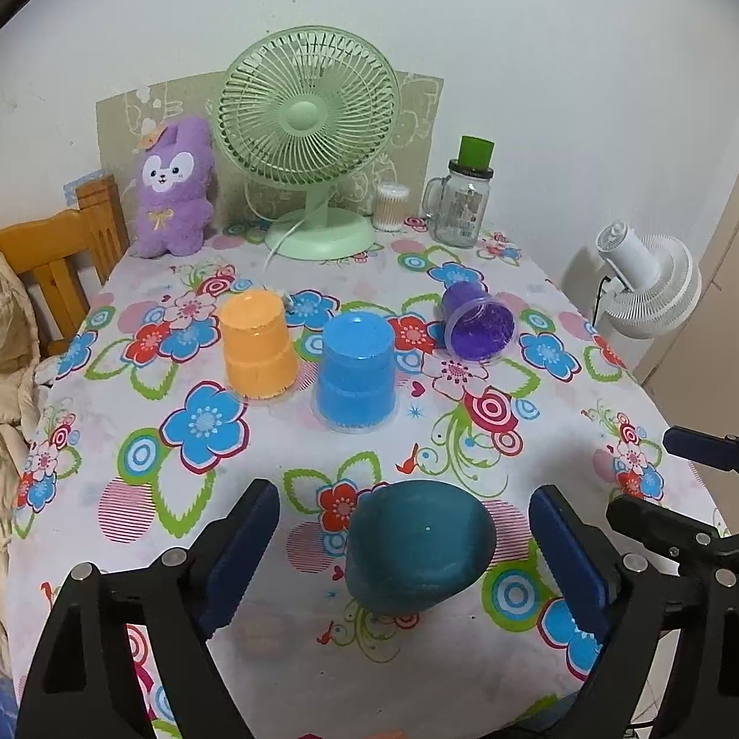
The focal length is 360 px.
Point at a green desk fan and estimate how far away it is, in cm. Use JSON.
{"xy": [307, 109], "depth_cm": 28.7}
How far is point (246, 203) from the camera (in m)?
0.533
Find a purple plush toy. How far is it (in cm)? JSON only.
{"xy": [173, 213], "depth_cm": 40.8}
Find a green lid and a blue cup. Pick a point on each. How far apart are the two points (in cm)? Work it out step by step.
Green lid: at (473, 149), depth ≈ 45.2 cm
Blue cup: at (356, 385), depth ≈ 26.1 cm
Difference across the image ≈ 38.3 cm
Depth difference = 45.2 - 26.1 = 19.1 cm
Total distance = sqrt(difference across the image^2 + depth difference^2) = sqrt(38.3^2 + 19.1^2) = 42.8 cm
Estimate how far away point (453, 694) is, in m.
0.165
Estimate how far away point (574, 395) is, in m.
0.361
